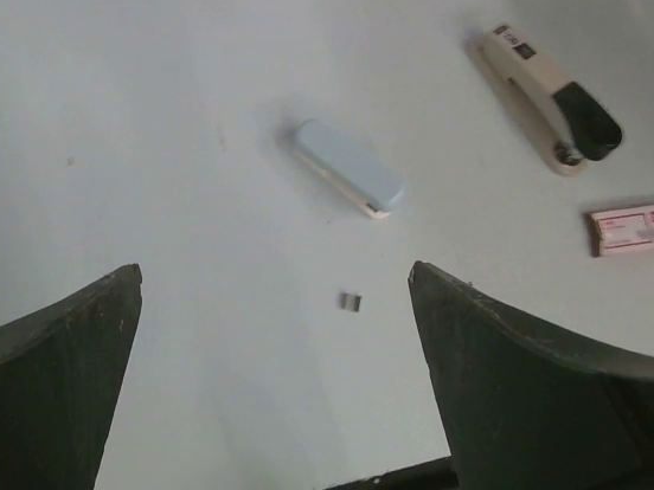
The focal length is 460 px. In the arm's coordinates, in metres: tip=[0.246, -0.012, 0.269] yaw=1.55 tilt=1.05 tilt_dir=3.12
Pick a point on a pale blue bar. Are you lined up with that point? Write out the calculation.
Pale blue bar: at (350, 167)
Spot straight below the gripper: (280, 280)
Gap right in the image ≈ 0.057 m
Gap up in the image ≈ 0.088 m
Image right, in the arm's axes = (cos(yaw), sin(yaw)) = (cos(1.55), sin(1.55)) = (0.021, 1.000)
Image up, in the arm's axes = (-sin(yaw), cos(yaw)) = (-1.000, 0.021)
Move = gap right × image right + gap up × image up = 0.057 × (0.021, 1.000) + 0.088 × (-1.000, 0.021) = (-0.087, 0.059) m
New position = tip + move = (0.246, -0.012) + (-0.087, 0.059) = (0.159, 0.047) m
Length of the move = √((-0.087)² + 0.059²) = 0.105 m
Lined up (within 0.02 m)? 0.105 ≥ 0.02, so no
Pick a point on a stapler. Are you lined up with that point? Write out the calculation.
Stapler: at (544, 97)
Spot straight below the gripper: (280, 280)
Gap right in the image ≈ 0.225 m
Gap up in the image ≈ 0.150 m
Image right, in the arm's axes = (cos(yaw), sin(yaw)) = (cos(1.55), sin(1.55)) = (0.021, 1.000)
Image up, in the arm's axes = (-sin(yaw), cos(yaw)) = (-1.000, 0.021)
Move = gap right × image right + gap up × image up = 0.225 × (0.021, 1.000) + 0.150 × (-1.000, 0.021) = (-0.145, 0.228) m
New position = tip + move = (0.246, -0.012) + (-0.145, 0.228) = (0.101, 0.216) m
Length of the move = √((-0.145)² + 0.228²) = 0.270 m
Lined up (within 0.02 m)? 0.270 ≥ 0.02, so no
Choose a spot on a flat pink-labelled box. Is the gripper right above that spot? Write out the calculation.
Flat pink-labelled box: at (620, 230)
Spot straight below the gripper: (280, 280)
Gap right in the image ≈ 0.299 m
Gap up in the image ≈ 0.039 m
Image right, in the arm's axes = (cos(yaw), sin(yaw)) = (cos(1.55), sin(1.55)) = (0.021, 1.000)
Image up, in the arm's axes = (-sin(yaw), cos(yaw)) = (-1.000, 0.021)
Move = gap right × image right + gap up × image up = 0.299 × (0.021, 1.000) + 0.039 × (-1.000, 0.021) = (-0.033, 0.300) m
New position = tip + move = (0.246, -0.012) + (-0.033, 0.300) = (0.213, 0.288) m
Length of the move = √((-0.033)² + 0.300²) = 0.302 m
Lined up (within 0.02 m)? 0.302 ≥ 0.02, so no
